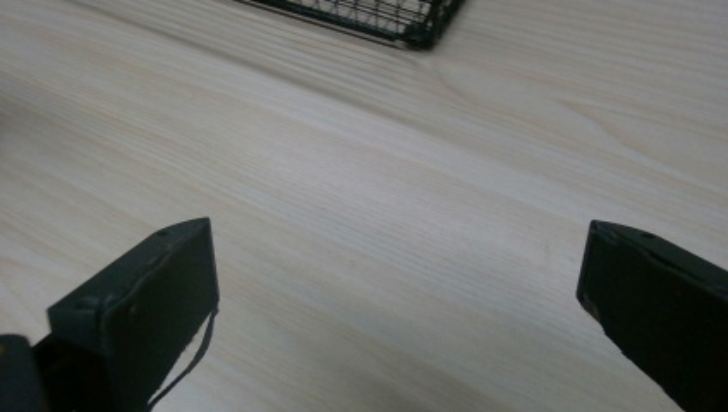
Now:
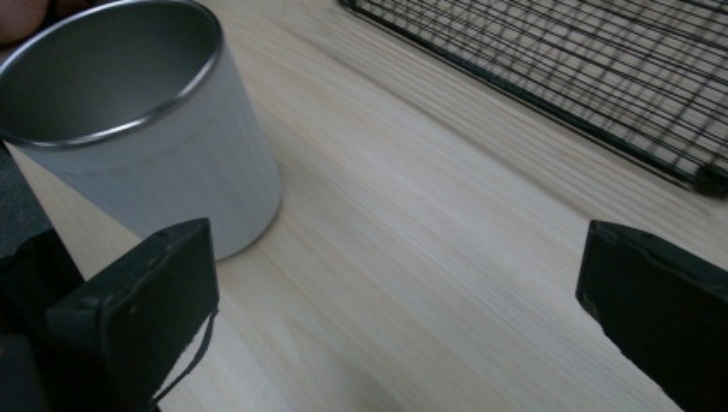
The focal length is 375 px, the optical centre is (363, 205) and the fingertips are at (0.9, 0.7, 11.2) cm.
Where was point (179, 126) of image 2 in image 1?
out of view
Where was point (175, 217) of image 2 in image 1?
out of view
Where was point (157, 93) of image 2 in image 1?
out of view
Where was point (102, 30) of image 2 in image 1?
out of view
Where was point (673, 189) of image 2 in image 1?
[390, 51]
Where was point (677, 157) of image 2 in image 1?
[387, 22]
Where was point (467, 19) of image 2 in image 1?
out of view
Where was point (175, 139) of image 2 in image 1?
out of view
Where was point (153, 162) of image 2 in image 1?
out of view
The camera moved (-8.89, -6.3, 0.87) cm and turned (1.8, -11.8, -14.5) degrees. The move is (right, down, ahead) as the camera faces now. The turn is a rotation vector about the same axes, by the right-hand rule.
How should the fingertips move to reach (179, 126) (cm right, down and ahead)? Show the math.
Same point in image 1: out of view, so can't triangulate
Estimated depth ~ 12.9 cm
Right of the camera = (x - centre x) * depth / focal length = (179 - 363) * 12.9 / 375 = -6.3 cm
Down from the camera = (y - centre y) * depth / focal length = (126 - 205) * 12.9 / 375 = -2.7 cm
From the fingertips = (right, down, depth) - fingertips = (-6.3, -2.7, 12.9) - (0.9, 0.7, 11.2) = (-7.2, -3.4, 1.7) cm
Would the fingertips close on that exact spot? no
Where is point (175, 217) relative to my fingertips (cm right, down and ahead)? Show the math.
Same point in image 1: out of view, so can't triangulate
Estimated depth ~ 15.9 cm
Right of the camera = (x - centre x) * depth / focal length = (175 - 363) * 15.9 / 375 = -8.0 cm
Down from the camera = (y - centre y) * depth / focal length = (217 - 205) * 15.9 / 375 = 0.5 cm
From the fingertips = (right, down, depth) - fingertips = (-8.0, 0.5, 15.9) - (0.9, 0.7, 11.2) = (-8.9, -0.2, 4.7) cm
Would the fingertips close on that exact spot? no
